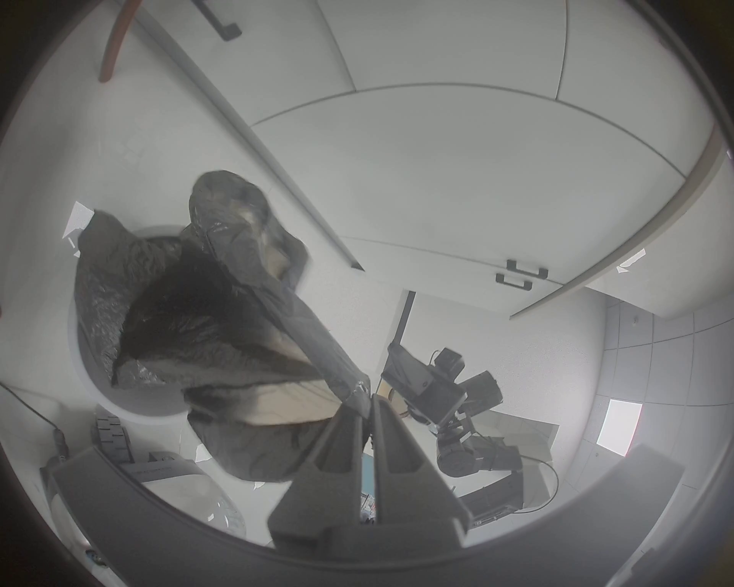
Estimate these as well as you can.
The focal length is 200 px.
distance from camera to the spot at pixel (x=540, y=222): 24.9 cm
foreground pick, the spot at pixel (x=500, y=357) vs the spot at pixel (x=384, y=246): The spot at pixel (x=384, y=246)
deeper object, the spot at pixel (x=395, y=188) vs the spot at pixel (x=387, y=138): The spot at pixel (x=395, y=188)
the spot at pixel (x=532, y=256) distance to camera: 33.5 cm
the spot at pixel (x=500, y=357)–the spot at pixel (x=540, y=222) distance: 210.6 cm
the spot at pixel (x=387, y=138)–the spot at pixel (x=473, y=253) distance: 31.9 cm
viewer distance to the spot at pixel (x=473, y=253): 42.5 cm
